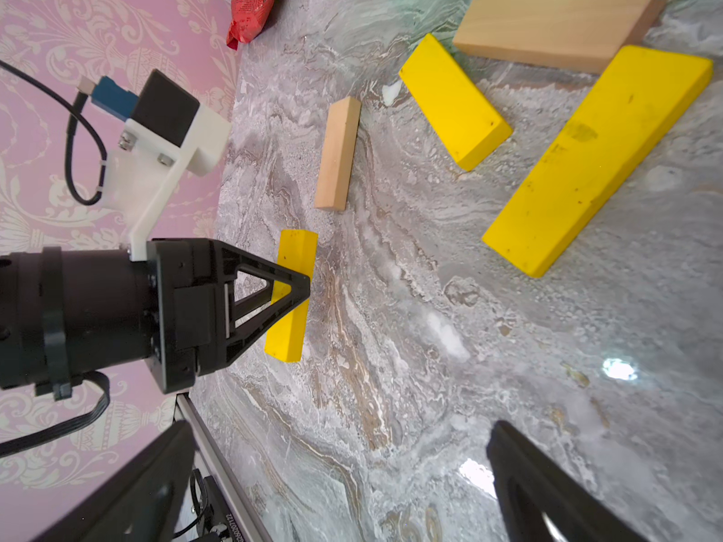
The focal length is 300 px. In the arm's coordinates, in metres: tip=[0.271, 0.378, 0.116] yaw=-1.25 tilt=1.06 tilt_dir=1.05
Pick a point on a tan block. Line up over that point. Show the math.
Tan block: pixel (555, 28)
Spot straight below the gripper: (489, 403)
Error right in the picture: about 0.058 m
Error up in the picture: about 0.164 m
Picture right, in the arm's axes = (cos(yaw), sin(yaw)) = (cos(-1.25), sin(-1.25)) = (0.315, -0.949)
Picture up, in the arm's axes = (-sin(yaw), cos(yaw)) = (0.949, 0.315)
Move = error right * picture right + error up * picture up = 0.058 * (0.315, -0.949) + 0.164 * (0.949, 0.315) = (0.174, -0.003) m
New position = tip + move = (0.271, 0.378) + (0.174, -0.003) = (0.445, 0.375) m
Length of the move = sqrt(0.174^2 + (-0.003)^2) = 0.174 m
Lined up already (within 0.02 m)? 0.174 >= 0.02, so no
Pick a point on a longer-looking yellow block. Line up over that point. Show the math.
Longer-looking yellow block: pixel (597, 160)
Spot straight below the gripper: (489, 403)
Error right in the picture: about 0.063 m
Error up in the picture: about 0.096 m
Picture right, in the arm's axes = (cos(yaw), sin(yaw)) = (cos(-1.25), sin(-1.25)) = (0.315, -0.949)
Picture up, in the arm's axes = (-sin(yaw), cos(yaw)) = (0.949, 0.315)
Move = error right * picture right + error up * picture up = 0.063 * (0.315, -0.949) + 0.096 * (0.949, 0.315) = (0.111, -0.030) m
New position = tip + move = (0.271, 0.378) + (0.111, -0.030) = (0.382, 0.348) m
Length of the move = sqrt(0.111^2 + (-0.030)^2) = 0.115 m
Lined up already (within 0.02 m)? 0.115 >= 0.02, so no
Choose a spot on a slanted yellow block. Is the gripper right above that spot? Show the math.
Slanted yellow block: pixel (455, 100)
Spot straight below the gripper: (489, 403)
Error right in the picture: about 0.006 m (measured parallel to the ground, though from here the point appears left of the landing spot)
Error up in the picture: about 0.159 m
Picture right, in the arm's axes = (cos(yaw), sin(yaw)) = (cos(-1.25), sin(-1.25)) = (0.315, -0.949)
Picture up, in the arm's axes = (-sin(yaw), cos(yaw)) = (0.949, 0.315)
Move = error right * picture right + error up * picture up = 0.006 * (0.315, -0.949) + 0.159 * (0.949, 0.315) = (0.153, 0.044) m
New position = tip + move = (0.271, 0.378) + (0.153, 0.044) = (0.424, 0.422) m
Length of the move = sqrt(0.153^2 + 0.044^2) = 0.159 m
Lined up (within 0.02 m)? 0.159 >= 0.02, so no
